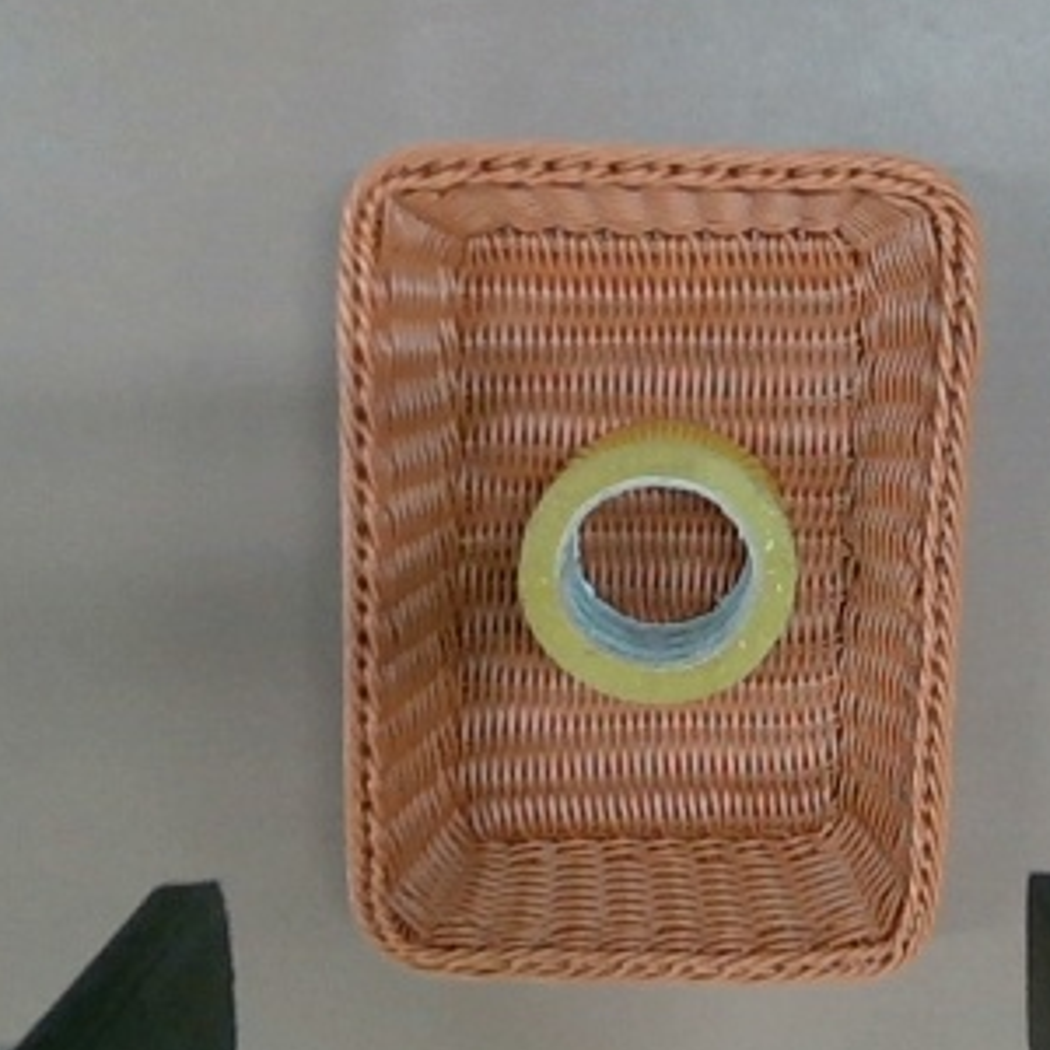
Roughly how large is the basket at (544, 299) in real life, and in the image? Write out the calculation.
Actual size ≈ 33.8 cm
Edges: (641, 976), (662, 151)
Size in pixels = √((662 − 641)² + (976 − 151)²) = 825 px
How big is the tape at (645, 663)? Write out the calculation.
Actual size ≈ 10.9 cm
Edges: (519, 563), (796, 563)
Size in pixels = 796 − 519 = 277 px
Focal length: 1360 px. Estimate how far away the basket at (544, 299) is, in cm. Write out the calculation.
Depth = focal length × actual size ÷ size in pixels = 1360 × 33.8 ÷ 825 = 55.7 cm
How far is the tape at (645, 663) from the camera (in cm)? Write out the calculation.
Depth = focal length × actual size ÷ size in pixels = 1360 × 10.9 ÷ 277 = 53.5 cm
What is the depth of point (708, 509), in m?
0.585
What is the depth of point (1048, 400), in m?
0.578
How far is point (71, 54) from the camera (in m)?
0.554
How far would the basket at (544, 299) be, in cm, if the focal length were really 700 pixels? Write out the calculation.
Depth = focal length × actual size ÷ size in pixels = 700 × 33.8 ÷ 825 = 28.7 cm
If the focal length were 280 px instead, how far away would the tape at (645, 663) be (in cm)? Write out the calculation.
Depth = focal length × actual size ÷ size in pixels = 280 × 10.9 ÷ 277 = 11.0 cm
